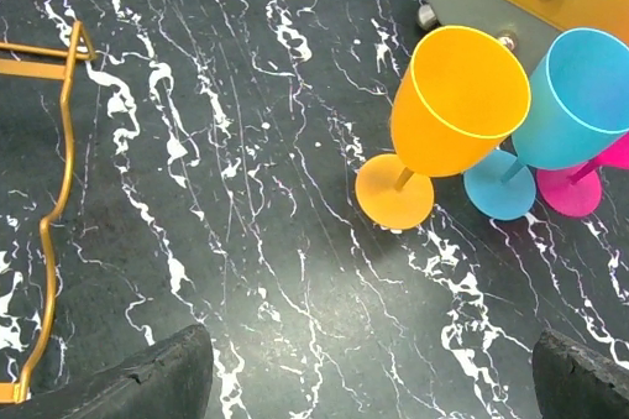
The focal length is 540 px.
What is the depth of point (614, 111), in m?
0.41
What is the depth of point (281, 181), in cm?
46.6
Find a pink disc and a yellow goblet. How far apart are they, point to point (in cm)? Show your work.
Pink disc: pixel (572, 194), depth: about 54.1 cm
Yellow goblet: pixel (464, 94), depth: about 39.5 cm
Difference in the image plane: about 14.4 cm
Depth difference = 54.1 - 39.5 = 14.6 cm
Total distance = sqrt(difference in the image plane^2 + depth difference^2) = sqrt(14.4^2 + 14.6^2) = 20.5 cm
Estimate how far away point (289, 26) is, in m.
0.52
